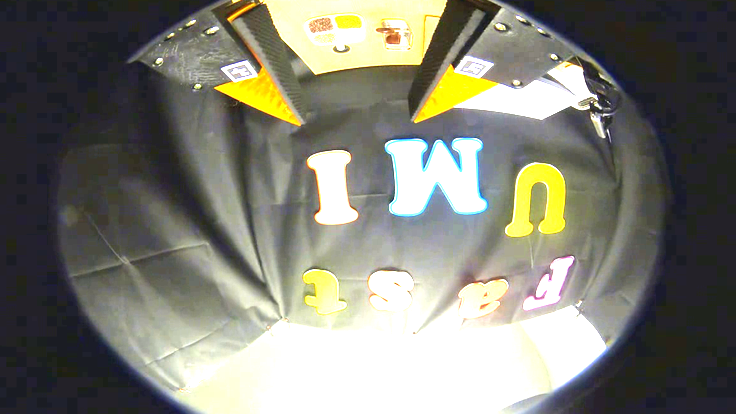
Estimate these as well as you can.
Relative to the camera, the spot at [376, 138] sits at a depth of 692 mm.
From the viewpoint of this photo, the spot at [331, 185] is 760 mm away.
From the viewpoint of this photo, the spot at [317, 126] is 717 mm away.
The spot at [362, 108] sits 672 mm from the camera.
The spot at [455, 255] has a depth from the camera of 705 mm.
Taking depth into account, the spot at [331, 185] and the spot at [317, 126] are 270 mm apart.
